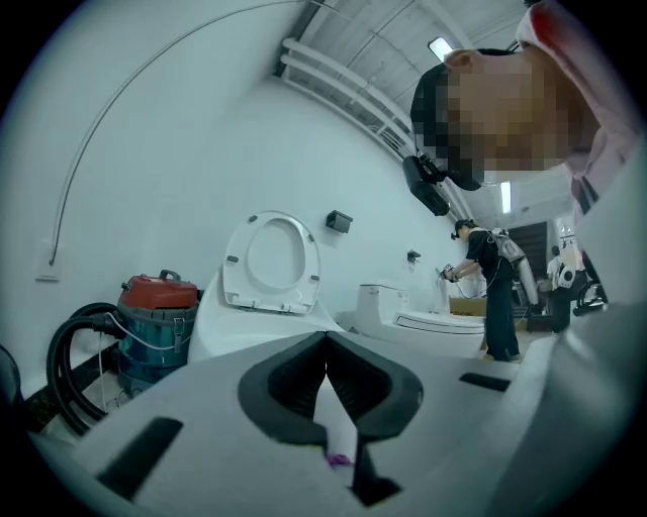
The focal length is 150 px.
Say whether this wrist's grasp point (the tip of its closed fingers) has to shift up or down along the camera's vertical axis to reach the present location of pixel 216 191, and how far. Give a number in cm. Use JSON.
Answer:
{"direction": "up", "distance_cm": 45.3}

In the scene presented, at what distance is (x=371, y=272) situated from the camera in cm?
131.8

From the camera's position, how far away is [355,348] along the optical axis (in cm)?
8.0

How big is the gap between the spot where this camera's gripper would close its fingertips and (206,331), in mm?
351

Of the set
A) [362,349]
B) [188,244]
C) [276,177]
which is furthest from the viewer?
[276,177]

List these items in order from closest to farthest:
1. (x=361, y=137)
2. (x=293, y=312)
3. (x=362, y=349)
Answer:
(x=362, y=349), (x=293, y=312), (x=361, y=137)

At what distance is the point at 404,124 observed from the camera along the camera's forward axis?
140.9 centimetres

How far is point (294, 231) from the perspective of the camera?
660 millimetres

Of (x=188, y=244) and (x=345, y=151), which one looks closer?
(x=188, y=244)

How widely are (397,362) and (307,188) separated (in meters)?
1.193

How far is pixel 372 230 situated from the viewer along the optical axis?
1395 millimetres

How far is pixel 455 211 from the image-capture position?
268.2 cm

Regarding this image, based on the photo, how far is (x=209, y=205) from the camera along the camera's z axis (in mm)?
743

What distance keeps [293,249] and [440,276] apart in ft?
5.957

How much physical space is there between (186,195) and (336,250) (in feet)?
3.471

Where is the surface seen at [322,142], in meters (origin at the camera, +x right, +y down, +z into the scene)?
(-0.008, -1.085, 1.244)

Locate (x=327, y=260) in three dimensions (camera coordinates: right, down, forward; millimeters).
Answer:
(23, 19, 1100)

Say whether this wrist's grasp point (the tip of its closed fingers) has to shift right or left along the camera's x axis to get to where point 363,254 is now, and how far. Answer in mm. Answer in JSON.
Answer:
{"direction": "right", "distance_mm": 334}

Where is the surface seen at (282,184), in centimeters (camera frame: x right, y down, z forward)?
(-29.1, -51.7, 99.6)

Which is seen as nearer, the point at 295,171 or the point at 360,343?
the point at 360,343

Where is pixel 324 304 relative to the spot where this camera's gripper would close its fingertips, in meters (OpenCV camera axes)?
(-0.007, 0.277, 0.931)

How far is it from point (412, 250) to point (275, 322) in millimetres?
1765

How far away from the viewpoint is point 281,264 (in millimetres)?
591

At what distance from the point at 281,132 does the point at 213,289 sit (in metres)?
1.303

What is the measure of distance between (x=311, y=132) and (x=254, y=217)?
1.206 metres

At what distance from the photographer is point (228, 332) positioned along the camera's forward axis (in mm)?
362

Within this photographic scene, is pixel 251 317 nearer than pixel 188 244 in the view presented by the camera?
Yes
